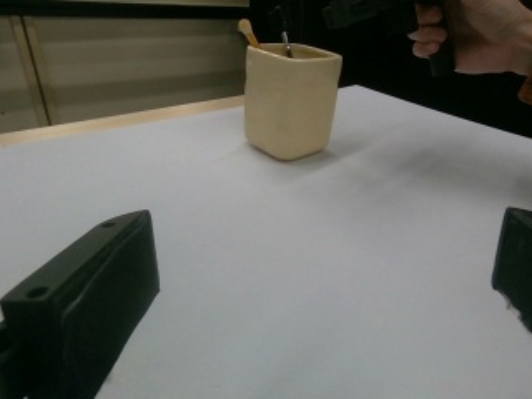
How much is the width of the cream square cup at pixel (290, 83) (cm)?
~10.0 centimeters
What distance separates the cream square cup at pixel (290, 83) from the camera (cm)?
~35.1 centimeters
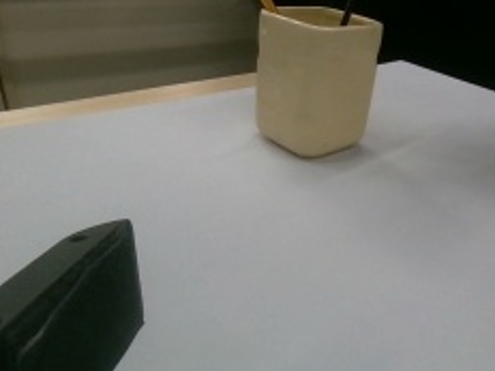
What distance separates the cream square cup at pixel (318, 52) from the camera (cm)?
~34.8 centimeters
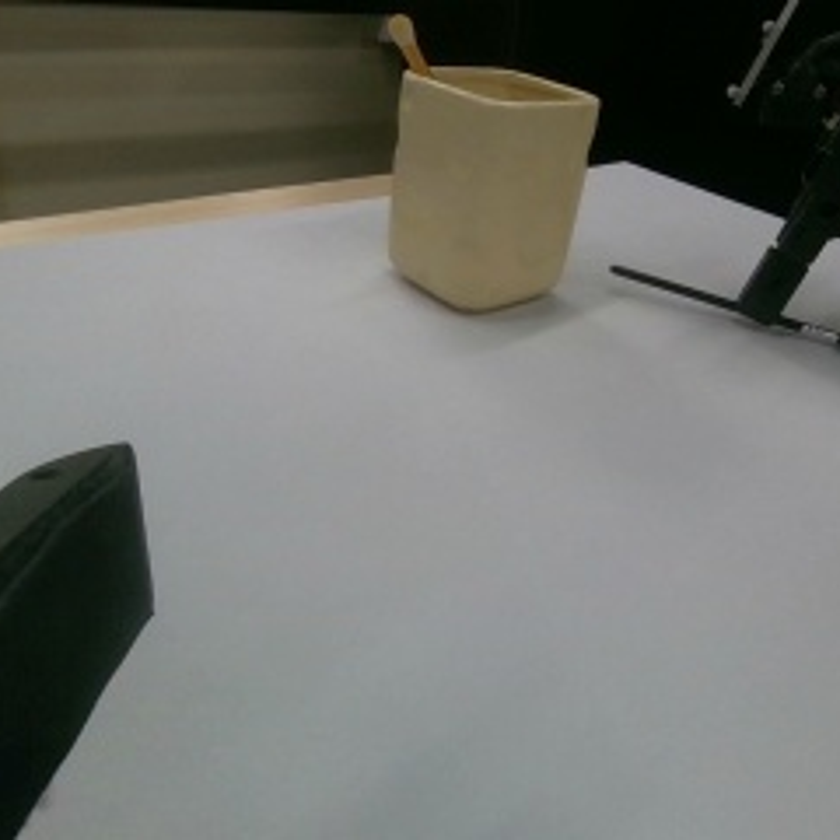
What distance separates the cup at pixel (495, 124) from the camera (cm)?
~35.0 centimeters
